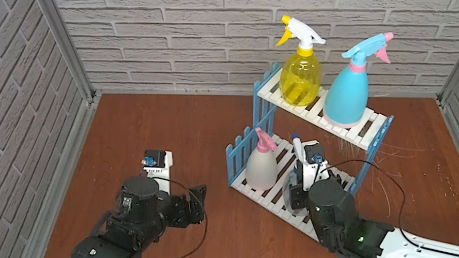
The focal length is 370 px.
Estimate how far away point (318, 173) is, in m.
0.670
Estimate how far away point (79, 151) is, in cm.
110.6
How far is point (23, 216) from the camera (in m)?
0.924
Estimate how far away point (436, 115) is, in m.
1.188
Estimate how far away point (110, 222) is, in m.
0.564
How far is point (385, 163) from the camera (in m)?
1.069
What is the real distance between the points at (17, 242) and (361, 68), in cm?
88.3
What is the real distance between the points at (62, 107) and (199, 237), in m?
0.583
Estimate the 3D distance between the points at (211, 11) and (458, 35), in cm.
71.7
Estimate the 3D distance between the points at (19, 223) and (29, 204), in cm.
6.0
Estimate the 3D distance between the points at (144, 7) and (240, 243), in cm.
67.7
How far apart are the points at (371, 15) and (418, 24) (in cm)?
14.4
